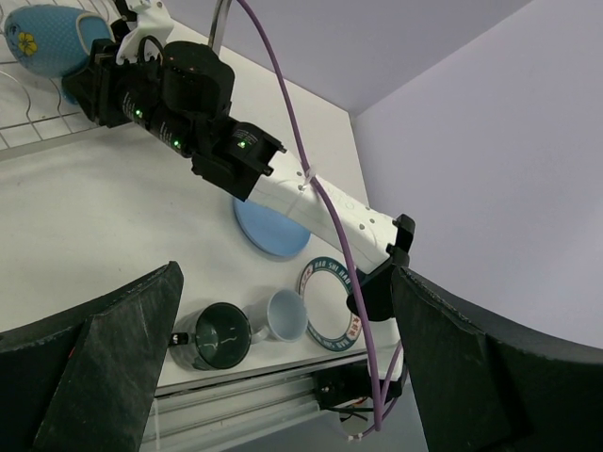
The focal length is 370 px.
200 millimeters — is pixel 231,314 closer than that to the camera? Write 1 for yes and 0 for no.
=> 0
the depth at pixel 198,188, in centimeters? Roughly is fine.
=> 66
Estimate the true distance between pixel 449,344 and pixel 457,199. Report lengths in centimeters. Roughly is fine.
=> 92
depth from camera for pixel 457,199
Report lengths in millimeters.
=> 930
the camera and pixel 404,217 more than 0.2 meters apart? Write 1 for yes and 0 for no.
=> 1
